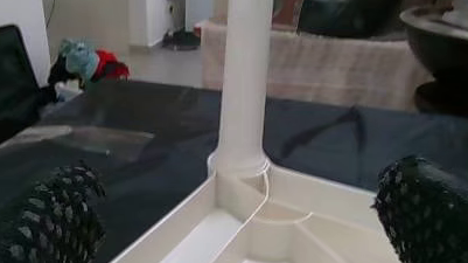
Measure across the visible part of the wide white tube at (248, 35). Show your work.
Actual size ≈ 3.1 cm
Edges: (227, 34), (270, 36)
Size in pixels = √((270 − 227)² + (36 − 34)²) = 43 px
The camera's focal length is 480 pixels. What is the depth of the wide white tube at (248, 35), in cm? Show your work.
Depth = focal length × actual size / size in pixels = 480 × 3.1 / 43 = 34.6 cm
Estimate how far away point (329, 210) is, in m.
0.355
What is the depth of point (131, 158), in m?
0.479
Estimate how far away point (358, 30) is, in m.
1.073
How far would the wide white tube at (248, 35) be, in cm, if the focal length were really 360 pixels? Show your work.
Depth = focal length × actual size / size in pixels = 360 × 3.1 / 43 = 26.0 cm
